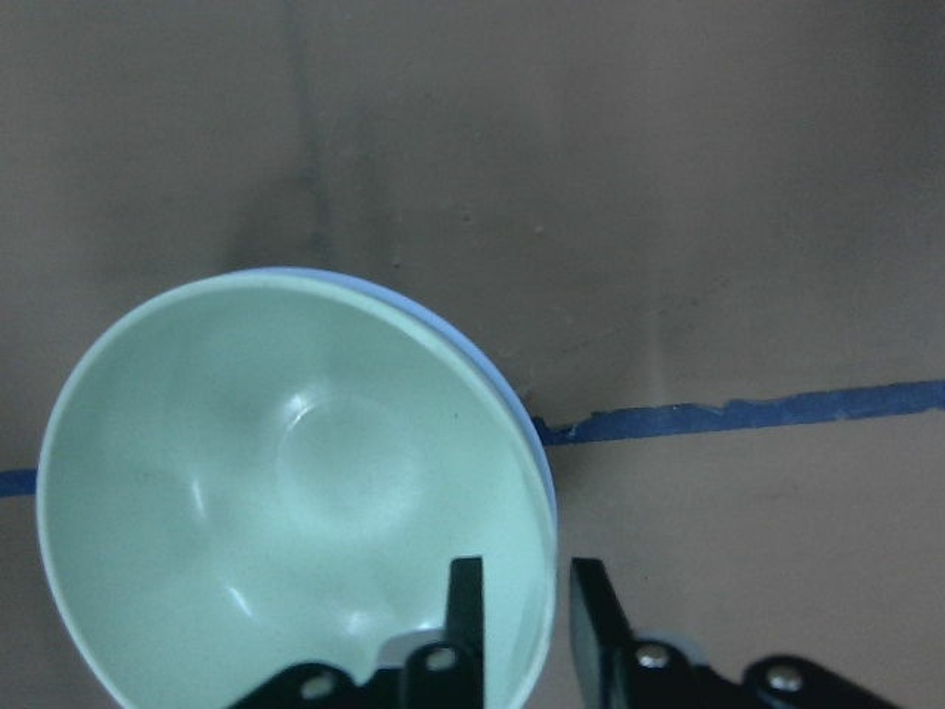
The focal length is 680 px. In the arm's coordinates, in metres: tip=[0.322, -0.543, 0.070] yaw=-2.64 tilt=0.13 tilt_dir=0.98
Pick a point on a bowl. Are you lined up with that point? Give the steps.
Bowl: pixel (276, 449)
Spot straight below the gripper: (532, 544)
Error right in the image ≈ -0.081 m
Error up in the image ≈ 0.021 m
Image right, in the arm's axes = (cos(yaw), sin(yaw)) = (cos(-2.64), sin(-2.64)) = (-0.877, -0.481)
Image up, in the arm's axes = (-sin(yaw), cos(yaw)) = (0.481, -0.877)
Move = error right · image right + error up · image up = -0.081 · (-0.877, -0.481) + 0.021 · (0.481, -0.877) = (0.081, 0.021) m
Goal = tip + move = (0.322, -0.543) + (0.081, 0.021) = (0.403, -0.522) m
Distance to move = √(0.081² + 0.021²) = 0.084 m
Lined up (within 0.02 m)? 0.084 ≥ 0.02, so no
